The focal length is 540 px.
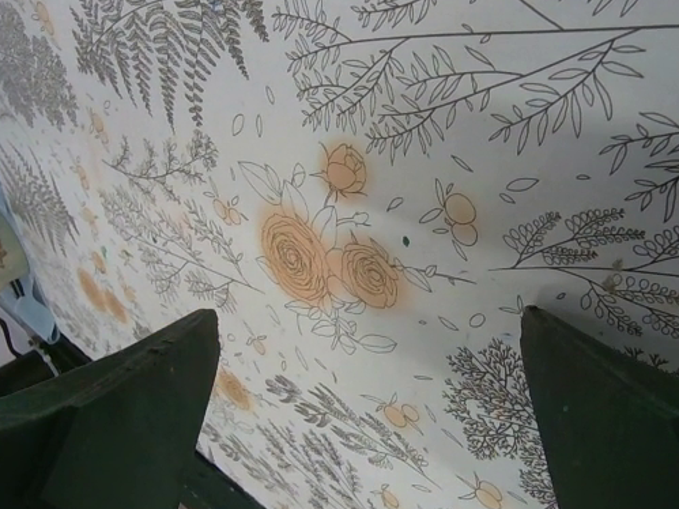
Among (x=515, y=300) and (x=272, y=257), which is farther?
(x=272, y=257)

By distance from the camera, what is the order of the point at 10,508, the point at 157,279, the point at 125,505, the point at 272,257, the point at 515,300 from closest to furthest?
1. the point at 10,508
2. the point at 125,505
3. the point at 515,300
4. the point at 272,257
5. the point at 157,279

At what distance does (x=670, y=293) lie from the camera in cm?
12.0

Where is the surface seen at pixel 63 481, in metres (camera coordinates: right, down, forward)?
(-0.039, 0.032, 0.078)

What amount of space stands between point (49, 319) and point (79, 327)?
0.279 ft

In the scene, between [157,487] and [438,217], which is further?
[438,217]

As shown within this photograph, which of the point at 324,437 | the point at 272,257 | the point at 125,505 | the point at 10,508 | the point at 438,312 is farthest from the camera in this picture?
the point at 324,437

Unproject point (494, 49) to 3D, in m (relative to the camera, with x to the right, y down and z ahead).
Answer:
(0.037, -0.049, 0.125)

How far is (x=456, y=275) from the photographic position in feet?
0.540

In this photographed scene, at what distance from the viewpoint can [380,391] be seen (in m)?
0.221

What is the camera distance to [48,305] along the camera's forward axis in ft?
1.904

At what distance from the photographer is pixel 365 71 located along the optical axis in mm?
155

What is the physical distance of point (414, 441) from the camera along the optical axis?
0.220m

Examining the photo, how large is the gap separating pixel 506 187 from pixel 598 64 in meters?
0.038

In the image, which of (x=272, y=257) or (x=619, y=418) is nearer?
(x=619, y=418)

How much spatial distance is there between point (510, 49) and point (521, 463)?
136 mm

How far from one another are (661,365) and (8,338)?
74.6 cm

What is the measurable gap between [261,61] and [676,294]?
14.4 centimetres

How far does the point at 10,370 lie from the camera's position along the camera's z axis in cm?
62.3

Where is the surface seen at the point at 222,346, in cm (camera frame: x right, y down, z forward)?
(-6.7, 5.3, 31.1)

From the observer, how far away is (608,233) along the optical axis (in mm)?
124

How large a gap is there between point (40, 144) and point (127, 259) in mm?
104

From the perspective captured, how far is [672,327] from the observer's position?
0.404 feet
